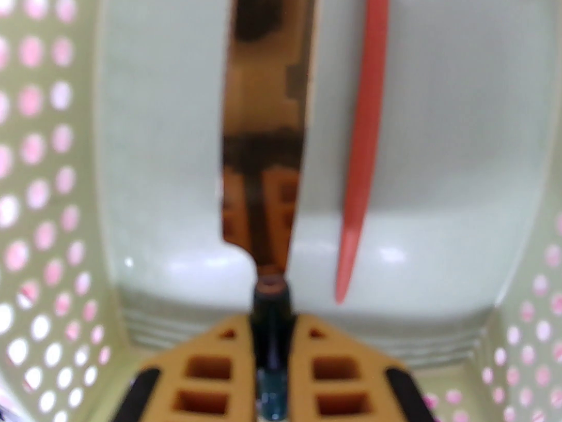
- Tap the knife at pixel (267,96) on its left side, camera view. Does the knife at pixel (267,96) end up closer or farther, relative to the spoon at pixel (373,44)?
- closer
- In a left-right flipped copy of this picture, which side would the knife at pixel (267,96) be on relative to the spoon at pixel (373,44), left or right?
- right
